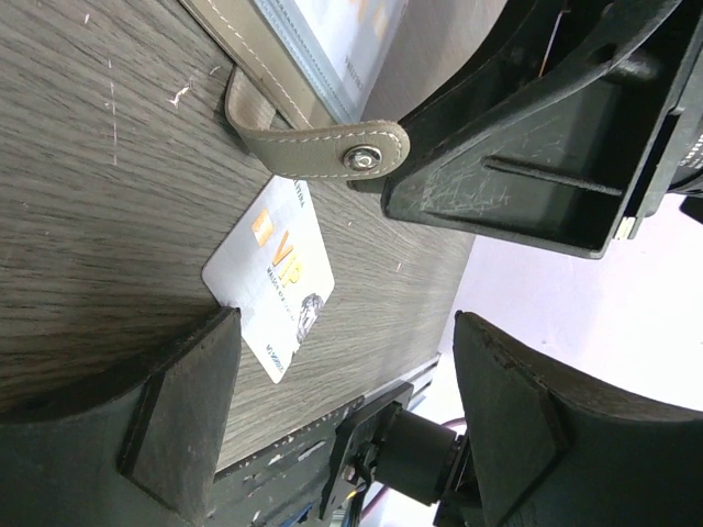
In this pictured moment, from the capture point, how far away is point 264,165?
0.423 feet

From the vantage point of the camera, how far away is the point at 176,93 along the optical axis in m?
0.104

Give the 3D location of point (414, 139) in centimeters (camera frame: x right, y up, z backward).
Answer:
(2.5, 4.9, -18.7)

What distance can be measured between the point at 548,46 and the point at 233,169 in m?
0.140

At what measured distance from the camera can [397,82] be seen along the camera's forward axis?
219mm

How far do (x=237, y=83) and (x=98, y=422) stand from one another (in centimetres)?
8.4

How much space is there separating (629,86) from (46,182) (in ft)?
0.544

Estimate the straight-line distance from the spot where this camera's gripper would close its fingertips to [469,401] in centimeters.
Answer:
4.5

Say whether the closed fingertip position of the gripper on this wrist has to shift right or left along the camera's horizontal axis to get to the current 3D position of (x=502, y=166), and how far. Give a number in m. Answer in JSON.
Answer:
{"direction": "right", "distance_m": 0.051}

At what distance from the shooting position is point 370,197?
0.765 feet

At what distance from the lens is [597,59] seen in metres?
0.144

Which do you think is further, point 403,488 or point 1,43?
point 403,488

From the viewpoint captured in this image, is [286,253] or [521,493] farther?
[286,253]

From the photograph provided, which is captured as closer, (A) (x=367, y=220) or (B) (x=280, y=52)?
(B) (x=280, y=52)

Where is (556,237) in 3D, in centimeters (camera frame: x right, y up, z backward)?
(7.2, 0.9, -16.7)

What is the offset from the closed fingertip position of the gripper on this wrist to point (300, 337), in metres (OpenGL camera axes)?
(-0.020, -0.014, -0.058)

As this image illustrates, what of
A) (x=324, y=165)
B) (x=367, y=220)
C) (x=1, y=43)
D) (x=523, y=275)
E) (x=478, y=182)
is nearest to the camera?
(x=1, y=43)

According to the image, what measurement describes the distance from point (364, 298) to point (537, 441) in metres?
0.195

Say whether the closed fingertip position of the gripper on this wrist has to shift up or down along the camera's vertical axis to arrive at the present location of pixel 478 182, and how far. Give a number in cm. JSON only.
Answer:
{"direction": "up", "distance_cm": 4.5}

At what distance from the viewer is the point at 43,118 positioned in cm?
7.9

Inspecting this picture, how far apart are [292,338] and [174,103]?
119 mm

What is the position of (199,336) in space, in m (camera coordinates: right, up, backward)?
(-0.038, -0.018, -0.118)

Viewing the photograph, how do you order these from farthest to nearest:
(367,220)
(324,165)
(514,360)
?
(367,220), (324,165), (514,360)

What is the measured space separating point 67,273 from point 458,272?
1.828 ft

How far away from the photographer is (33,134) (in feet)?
0.257

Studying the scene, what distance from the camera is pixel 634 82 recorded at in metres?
0.151

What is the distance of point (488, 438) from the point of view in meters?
0.111
